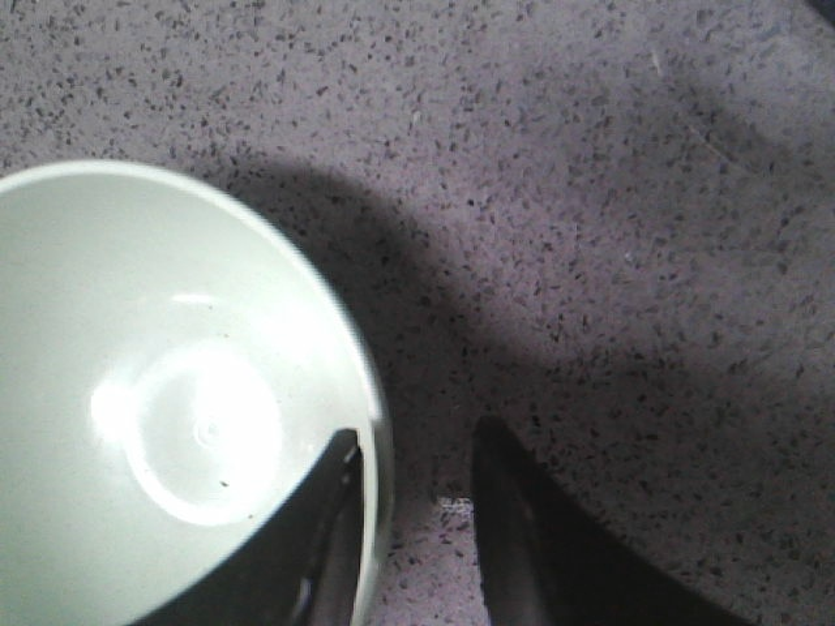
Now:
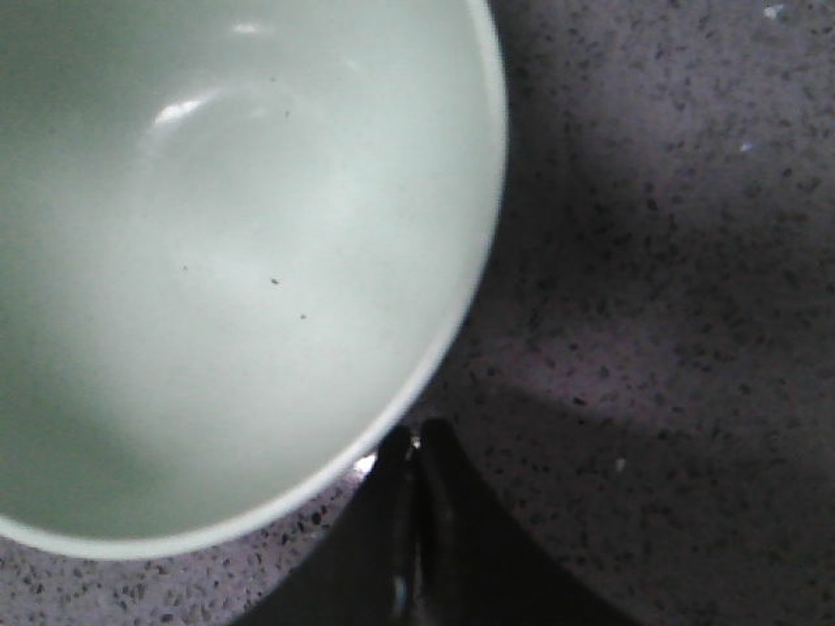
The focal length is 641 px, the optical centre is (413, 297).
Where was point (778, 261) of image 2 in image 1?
[636, 475]
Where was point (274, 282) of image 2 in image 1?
[221, 489]
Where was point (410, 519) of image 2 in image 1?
on the gripper
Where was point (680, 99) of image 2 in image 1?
[555, 332]
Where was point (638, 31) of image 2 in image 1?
[519, 270]
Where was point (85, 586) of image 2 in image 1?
out of view
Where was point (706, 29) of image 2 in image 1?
[575, 271]
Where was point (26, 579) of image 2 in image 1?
out of view
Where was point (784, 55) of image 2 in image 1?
[639, 297]
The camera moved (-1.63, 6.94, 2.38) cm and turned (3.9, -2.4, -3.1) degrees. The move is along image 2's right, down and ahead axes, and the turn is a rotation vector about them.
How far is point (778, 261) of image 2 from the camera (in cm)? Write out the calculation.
Match in image 1: (636, 475)
Lens distortion: small
Without the rotation = (636, 475) rotated by (-3.9, 2.4, 3.1) degrees = (660, 539)
Disparity in y = 539 - 261 = 278 px
Pixels from centre = 539 - 297 = 242 px
Depth = (focal length × move down - pixels from centre × move ahead) / disparity = (641 × 6.94 - 242 × 2.38) / 278 = (4448.54 - 575.96) / 278 = 3872.58 / 278 = 13.9 cm
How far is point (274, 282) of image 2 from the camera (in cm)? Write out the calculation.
Match in image 1: (221, 489)
Lens distortion: small
Without the rotation = (221, 489) rotated by (-3.9, 2.4, 3.1) degrees = (235, 525)
Disparity in y = 525 - 282 = 243 px
Pixels from centre = 525 - 297 = 228 px
Depth = (focal length × move down - pixels from centre × move ahead) / disparity = (641 × 6.94 - 228 × 2.38) / 243 = (4448.54 - 542.64) / 243 = 3905.9 / 243 = 16.1 cm
